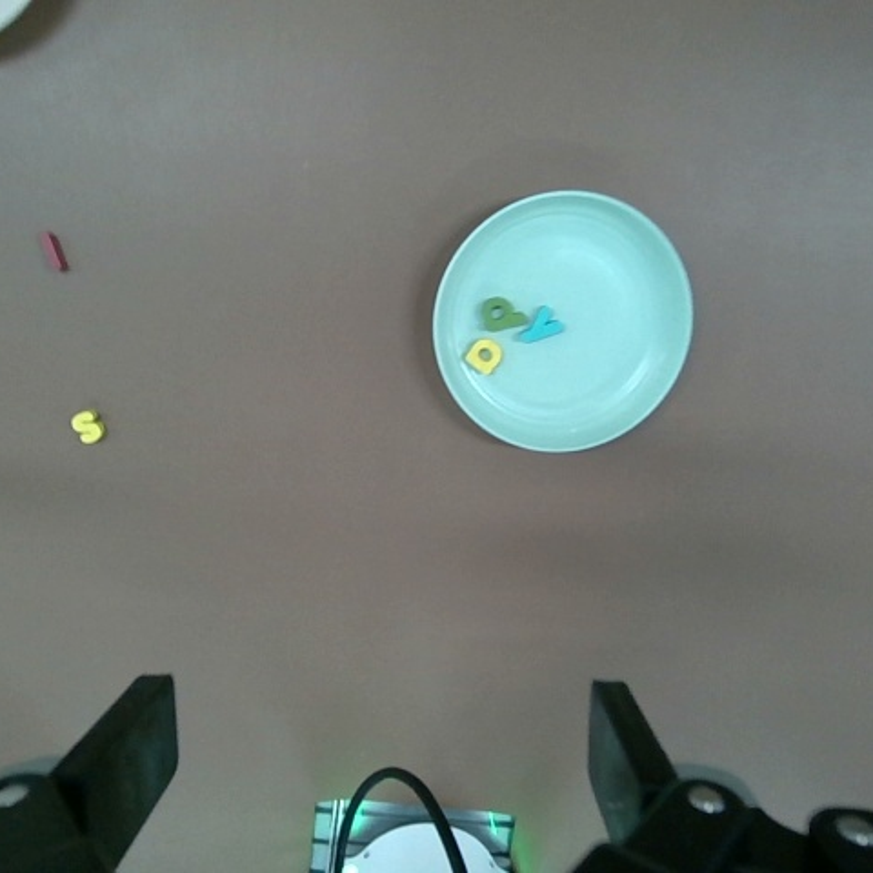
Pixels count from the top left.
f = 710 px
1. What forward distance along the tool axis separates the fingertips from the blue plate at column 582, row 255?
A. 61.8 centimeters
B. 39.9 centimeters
B
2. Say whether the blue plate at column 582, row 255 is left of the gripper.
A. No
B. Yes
A
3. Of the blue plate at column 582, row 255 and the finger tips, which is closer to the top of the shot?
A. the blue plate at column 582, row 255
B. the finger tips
A
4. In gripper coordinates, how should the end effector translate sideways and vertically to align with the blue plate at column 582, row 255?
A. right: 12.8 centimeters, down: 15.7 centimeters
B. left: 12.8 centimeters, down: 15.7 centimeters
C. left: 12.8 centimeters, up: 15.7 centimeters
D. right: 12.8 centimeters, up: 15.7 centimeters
D
